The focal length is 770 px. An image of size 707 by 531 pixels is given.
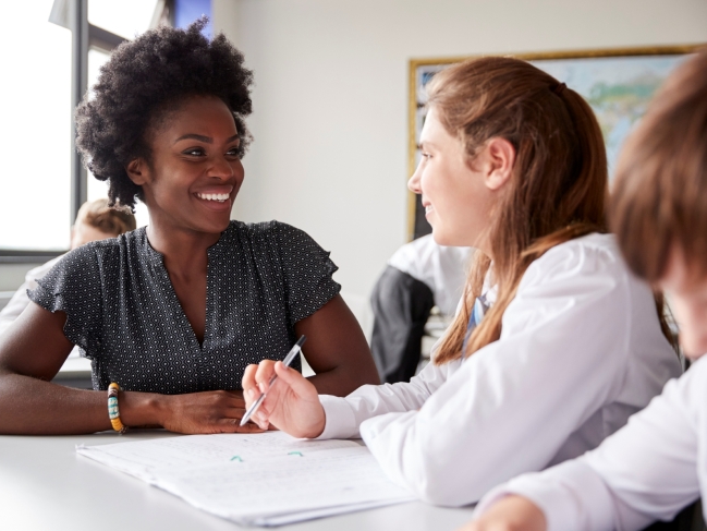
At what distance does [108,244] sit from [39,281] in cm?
17

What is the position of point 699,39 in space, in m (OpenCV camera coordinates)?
(2.28, -1.49, 5.07)

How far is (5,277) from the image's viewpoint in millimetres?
4306

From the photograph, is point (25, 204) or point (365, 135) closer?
point (25, 204)

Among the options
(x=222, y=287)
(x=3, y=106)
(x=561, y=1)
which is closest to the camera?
(x=222, y=287)

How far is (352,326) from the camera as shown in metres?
1.65

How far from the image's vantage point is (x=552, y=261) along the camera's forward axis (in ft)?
3.21

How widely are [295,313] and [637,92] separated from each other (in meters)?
4.25

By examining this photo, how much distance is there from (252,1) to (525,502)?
5.58m

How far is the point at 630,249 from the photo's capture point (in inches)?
25.0

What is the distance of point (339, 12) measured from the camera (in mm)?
5625

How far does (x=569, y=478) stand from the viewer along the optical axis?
2.62 feet

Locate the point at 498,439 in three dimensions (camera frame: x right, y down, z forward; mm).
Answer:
(165, 198, 873)

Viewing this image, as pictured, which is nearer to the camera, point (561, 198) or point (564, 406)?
point (564, 406)

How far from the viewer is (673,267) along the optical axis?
2.03 feet

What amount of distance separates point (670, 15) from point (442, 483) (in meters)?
5.04

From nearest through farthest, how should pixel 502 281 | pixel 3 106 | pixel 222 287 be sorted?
pixel 502 281
pixel 222 287
pixel 3 106

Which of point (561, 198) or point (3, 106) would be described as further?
point (3, 106)

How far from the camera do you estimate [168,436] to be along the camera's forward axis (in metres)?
1.29

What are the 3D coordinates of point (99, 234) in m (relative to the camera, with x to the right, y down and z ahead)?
(-1.09, -0.13, 3.29)

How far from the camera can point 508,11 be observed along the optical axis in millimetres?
5324

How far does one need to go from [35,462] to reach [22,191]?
3836 mm

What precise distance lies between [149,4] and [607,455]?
5.26 meters
